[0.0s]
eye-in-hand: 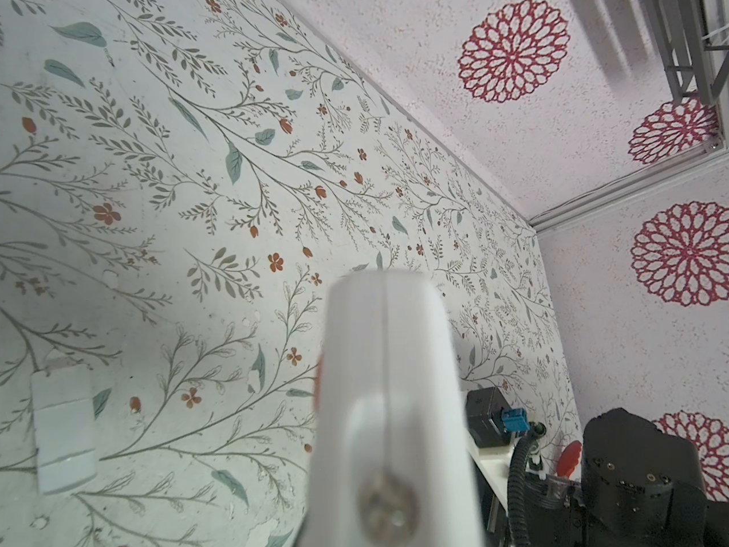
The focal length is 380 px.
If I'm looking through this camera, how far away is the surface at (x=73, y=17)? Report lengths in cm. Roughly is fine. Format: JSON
{"answer_cm": 29}
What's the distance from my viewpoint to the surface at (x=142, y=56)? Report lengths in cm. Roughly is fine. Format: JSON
{"answer_cm": 32}
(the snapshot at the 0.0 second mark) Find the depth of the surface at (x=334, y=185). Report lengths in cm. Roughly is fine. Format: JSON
{"answer_cm": 44}
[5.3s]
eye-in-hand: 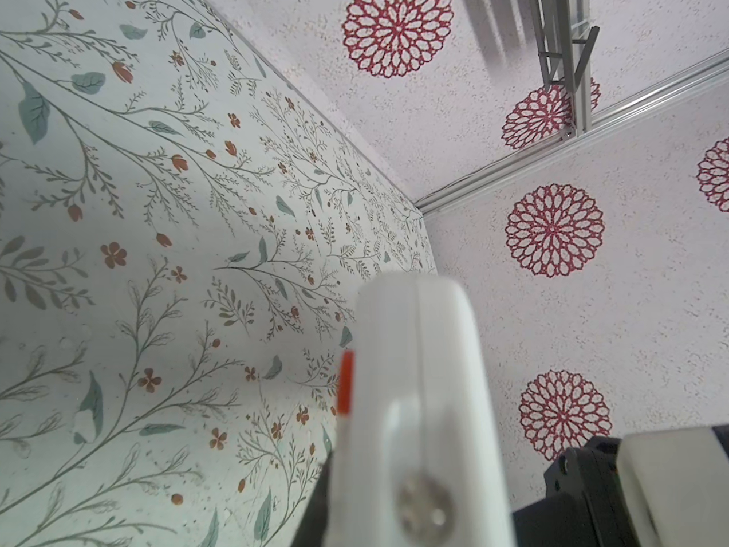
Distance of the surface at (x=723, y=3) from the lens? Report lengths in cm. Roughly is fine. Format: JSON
{"answer_cm": 60}
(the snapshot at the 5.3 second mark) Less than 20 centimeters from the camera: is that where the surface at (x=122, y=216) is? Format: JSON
{"answer": false}
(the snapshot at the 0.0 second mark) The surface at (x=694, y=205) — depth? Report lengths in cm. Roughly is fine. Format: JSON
{"answer_cm": 74}
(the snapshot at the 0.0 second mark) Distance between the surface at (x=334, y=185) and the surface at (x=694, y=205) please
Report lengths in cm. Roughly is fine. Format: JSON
{"answer_cm": 78}
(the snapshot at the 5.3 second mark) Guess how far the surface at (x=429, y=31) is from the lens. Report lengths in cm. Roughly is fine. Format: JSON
{"answer_cm": 58}
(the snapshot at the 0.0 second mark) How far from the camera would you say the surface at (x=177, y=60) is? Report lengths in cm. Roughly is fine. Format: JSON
{"answer_cm": 34}
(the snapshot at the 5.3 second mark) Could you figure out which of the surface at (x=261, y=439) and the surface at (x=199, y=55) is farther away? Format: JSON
{"answer": "surface at (x=199, y=55)"}
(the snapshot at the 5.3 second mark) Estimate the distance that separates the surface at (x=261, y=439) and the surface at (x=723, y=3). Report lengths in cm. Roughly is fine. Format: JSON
{"answer_cm": 94}
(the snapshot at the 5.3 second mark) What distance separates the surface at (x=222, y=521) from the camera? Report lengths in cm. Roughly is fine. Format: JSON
{"answer_cm": 27}
